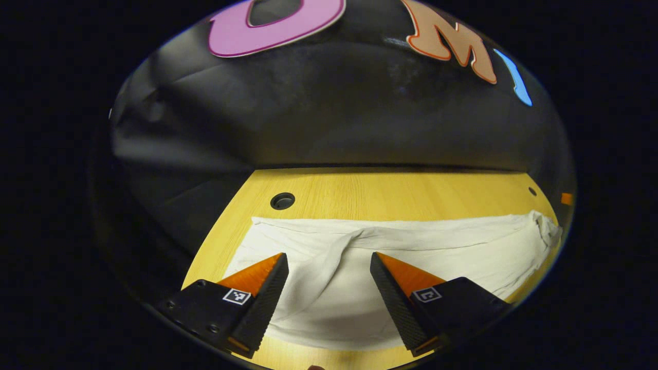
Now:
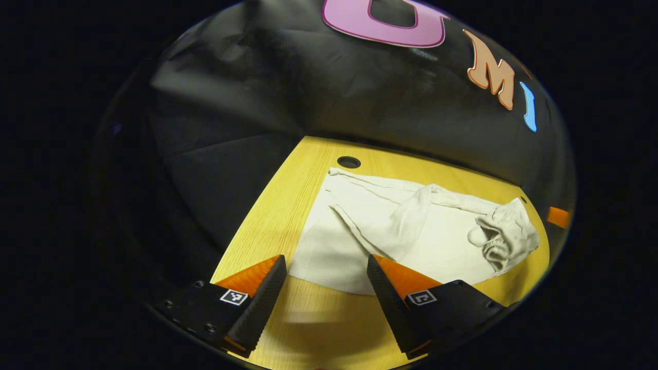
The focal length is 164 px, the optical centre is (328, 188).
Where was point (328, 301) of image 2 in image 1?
hidden
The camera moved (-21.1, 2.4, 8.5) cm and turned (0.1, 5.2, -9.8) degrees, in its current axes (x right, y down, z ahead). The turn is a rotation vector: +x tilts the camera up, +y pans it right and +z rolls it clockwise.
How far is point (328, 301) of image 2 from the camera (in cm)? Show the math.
In image 1: hidden, so can't triangulate
Depth ≈ 12.8 cm
